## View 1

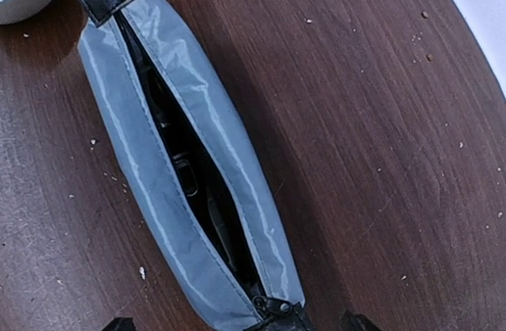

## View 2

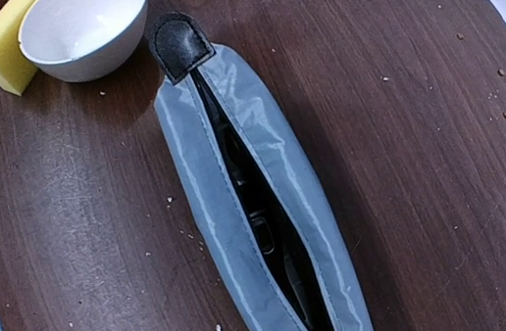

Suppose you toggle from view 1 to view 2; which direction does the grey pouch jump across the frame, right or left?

right

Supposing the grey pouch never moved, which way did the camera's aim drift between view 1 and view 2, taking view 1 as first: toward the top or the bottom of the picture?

the top

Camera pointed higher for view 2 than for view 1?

yes

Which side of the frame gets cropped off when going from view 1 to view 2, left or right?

right

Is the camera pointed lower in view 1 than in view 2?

yes

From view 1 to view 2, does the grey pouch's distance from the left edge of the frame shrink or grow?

grow

